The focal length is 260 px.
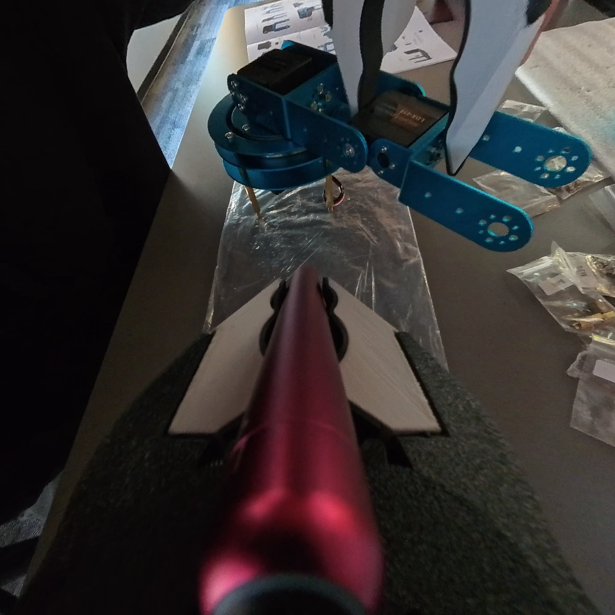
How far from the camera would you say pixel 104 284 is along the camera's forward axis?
23.1 cm

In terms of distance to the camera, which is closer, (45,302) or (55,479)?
(45,302)

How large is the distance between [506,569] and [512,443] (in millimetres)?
140

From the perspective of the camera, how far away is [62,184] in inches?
7.67

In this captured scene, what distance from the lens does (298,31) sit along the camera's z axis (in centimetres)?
44.9

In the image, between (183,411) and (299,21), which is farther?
(299,21)

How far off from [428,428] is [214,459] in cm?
5.3

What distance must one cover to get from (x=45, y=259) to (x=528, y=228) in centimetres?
29.2

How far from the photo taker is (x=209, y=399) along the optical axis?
0.231 feet

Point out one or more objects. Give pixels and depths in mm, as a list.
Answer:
- red screwdriver (299,415): 51 mm

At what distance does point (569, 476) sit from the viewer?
135 mm

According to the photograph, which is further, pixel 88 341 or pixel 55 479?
pixel 55 479

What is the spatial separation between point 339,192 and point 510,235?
175 mm

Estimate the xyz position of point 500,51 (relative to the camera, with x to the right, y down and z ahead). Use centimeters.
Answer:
(7.3, -9.7, 9.8)

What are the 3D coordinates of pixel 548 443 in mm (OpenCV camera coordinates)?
(133, 75, 142)

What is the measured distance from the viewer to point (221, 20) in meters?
2.873

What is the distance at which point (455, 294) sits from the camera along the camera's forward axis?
19.1 centimetres

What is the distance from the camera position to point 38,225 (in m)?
0.181
